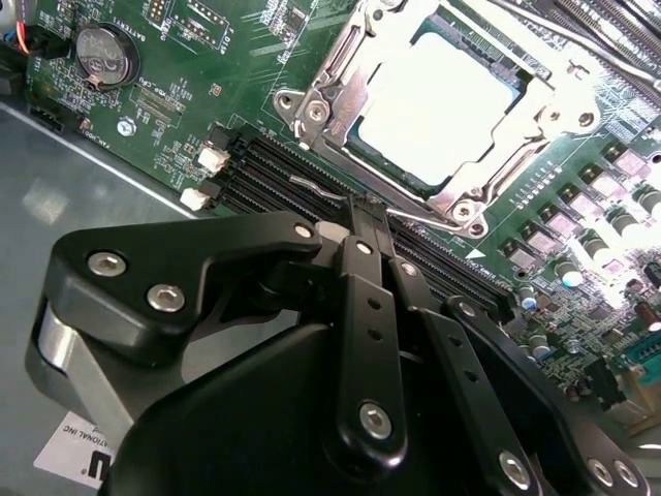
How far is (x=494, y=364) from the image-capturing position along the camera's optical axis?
101 millimetres

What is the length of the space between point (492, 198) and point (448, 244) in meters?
0.03

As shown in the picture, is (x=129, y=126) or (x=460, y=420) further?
(x=129, y=126)

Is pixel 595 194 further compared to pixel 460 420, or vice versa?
pixel 595 194

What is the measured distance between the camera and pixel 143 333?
2.63 inches

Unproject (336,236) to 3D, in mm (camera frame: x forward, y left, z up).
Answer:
(128, -2, 3)

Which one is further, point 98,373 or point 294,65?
point 294,65

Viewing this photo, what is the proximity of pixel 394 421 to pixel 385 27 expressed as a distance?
0.12 meters

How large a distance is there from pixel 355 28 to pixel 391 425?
122mm

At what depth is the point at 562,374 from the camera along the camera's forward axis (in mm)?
211

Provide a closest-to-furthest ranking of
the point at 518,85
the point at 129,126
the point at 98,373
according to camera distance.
1. the point at 98,373
2. the point at 518,85
3. the point at 129,126

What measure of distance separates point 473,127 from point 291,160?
69 mm

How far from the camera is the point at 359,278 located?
100mm

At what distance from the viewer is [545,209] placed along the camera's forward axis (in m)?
0.16

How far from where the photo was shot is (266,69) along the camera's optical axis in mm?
151

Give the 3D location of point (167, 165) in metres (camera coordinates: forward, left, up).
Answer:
(0.178, 0.071, 0.035)

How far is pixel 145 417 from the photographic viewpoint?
58 millimetres

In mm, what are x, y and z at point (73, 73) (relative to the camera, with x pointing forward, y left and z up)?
(162, 103, 69)

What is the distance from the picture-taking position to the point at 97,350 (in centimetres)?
6.9

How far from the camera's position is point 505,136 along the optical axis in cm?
14.5

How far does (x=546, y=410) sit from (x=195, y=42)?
0.16 meters

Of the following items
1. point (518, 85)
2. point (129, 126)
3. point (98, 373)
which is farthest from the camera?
point (129, 126)
